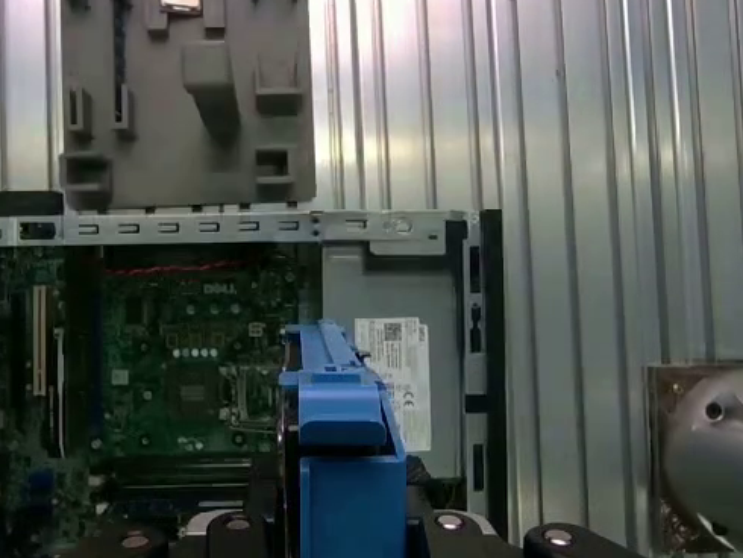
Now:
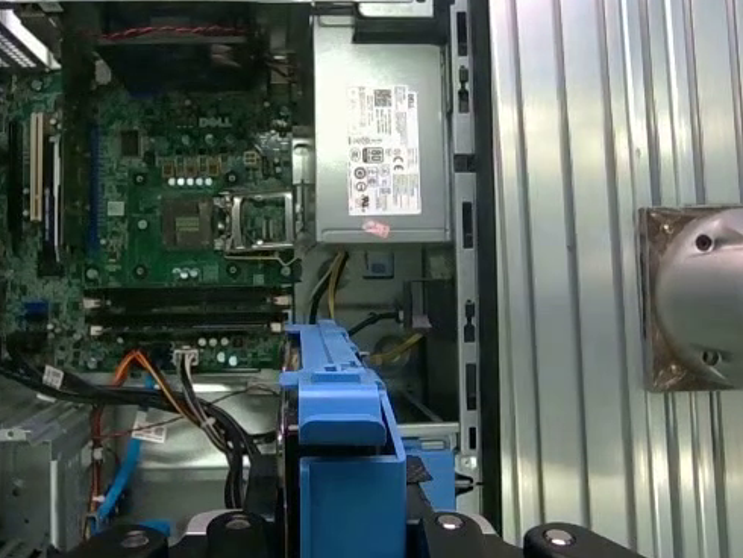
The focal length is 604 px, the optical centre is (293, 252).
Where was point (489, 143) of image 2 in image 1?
[501, 386]
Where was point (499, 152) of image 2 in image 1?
[507, 311]
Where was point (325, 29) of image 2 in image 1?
[334, 263]
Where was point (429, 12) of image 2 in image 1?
[442, 250]
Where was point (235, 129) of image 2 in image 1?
[240, 297]
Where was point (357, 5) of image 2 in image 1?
[367, 243]
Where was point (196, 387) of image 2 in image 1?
out of view
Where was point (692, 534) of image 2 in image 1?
out of view
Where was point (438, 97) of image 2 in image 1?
[450, 332]
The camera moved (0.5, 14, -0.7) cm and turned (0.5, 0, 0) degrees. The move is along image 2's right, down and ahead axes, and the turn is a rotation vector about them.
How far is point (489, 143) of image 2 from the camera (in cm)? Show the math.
Same point in image 1: (501, 386)
Lens distortion: small
Without the rotation = (501, 386) rotated by (-0.5, 0, 0) degrees = (501, 392)
Disparity in y = 392 - 143 = 249 px
Pixels from centre = 392 - 252 = 140 px
Depth = (focal length * move down - pixels from centre * move ahead) / disparity = (604 * 14 - 140 * (-0.7)) / 249 = (8456 - (-98)) / 249 = 8554 / 249 = 34.4 cm
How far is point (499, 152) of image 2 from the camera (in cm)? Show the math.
Same point in image 1: (507, 311)
Lens distortion: small
Without the rotation = (507, 311) rotated by (-0.5, 0, 0) degrees = (507, 316)
Disparity in y = 316 - 152 = 164 px
Pixels from centre = 316 - 252 = 64 px
Depth = (focal length * move down - pixels from centre * move ahead) / disparity = (604 * 14 - 64 * (-0.7)) / 164 = (8456 - (-44.8)) / 164 = 8500.8 / 164 = 51.8 cm
